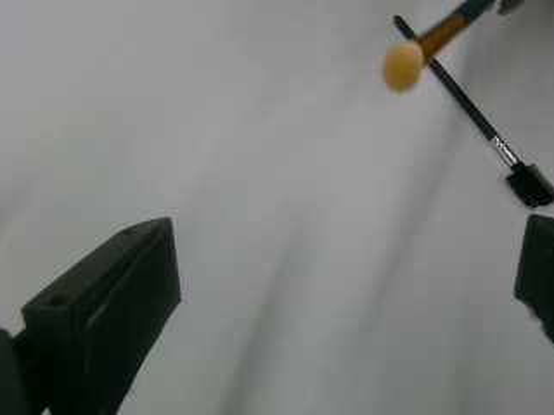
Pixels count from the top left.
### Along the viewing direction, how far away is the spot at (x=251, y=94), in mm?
roughly 232 mm

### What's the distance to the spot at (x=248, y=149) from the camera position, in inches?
roughly 8.5 in

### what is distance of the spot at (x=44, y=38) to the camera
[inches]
roughly 9.7 in

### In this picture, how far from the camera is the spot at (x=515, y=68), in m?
roughly 0.246 m

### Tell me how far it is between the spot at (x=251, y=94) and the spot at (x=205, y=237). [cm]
roughly 9.6 cm

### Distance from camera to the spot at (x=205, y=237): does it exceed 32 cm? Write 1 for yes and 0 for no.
0

